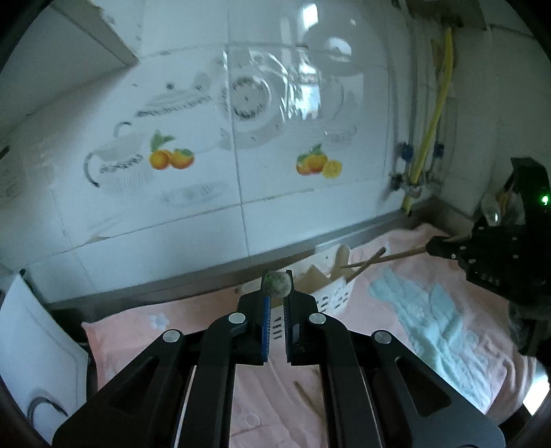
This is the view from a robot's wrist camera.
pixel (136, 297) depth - 0.313 meters
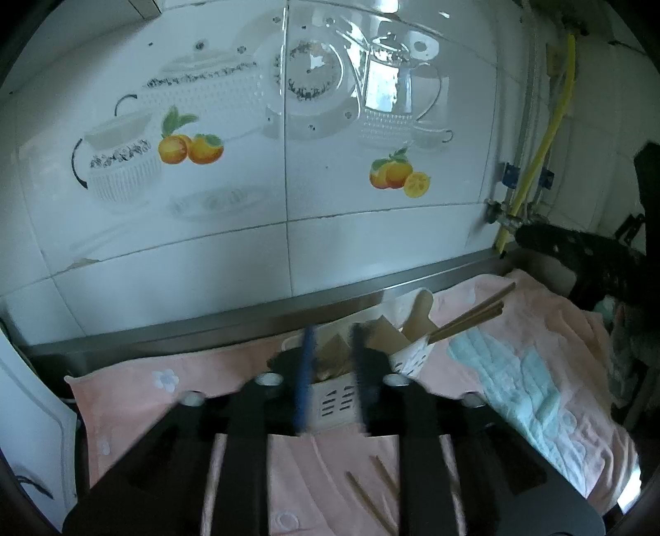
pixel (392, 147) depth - 0.274 meters
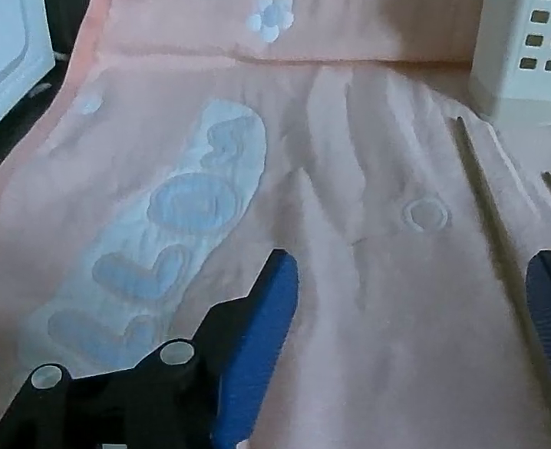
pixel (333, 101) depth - 0.364 meters
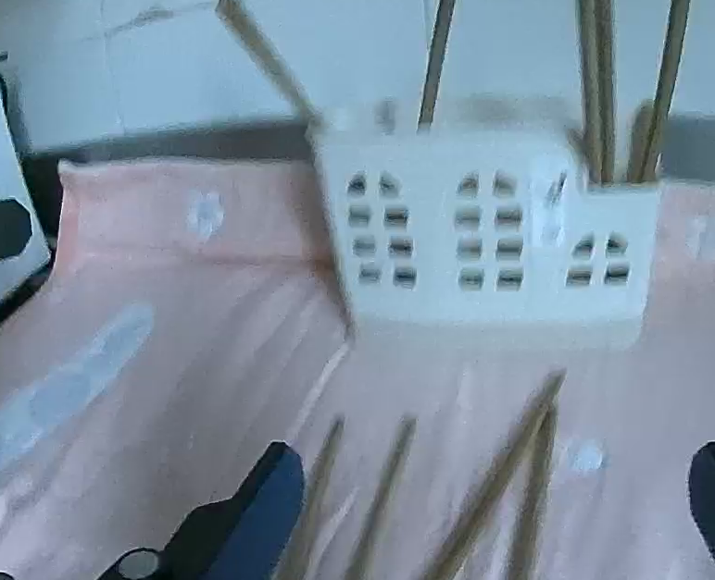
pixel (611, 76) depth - 0.212 meters
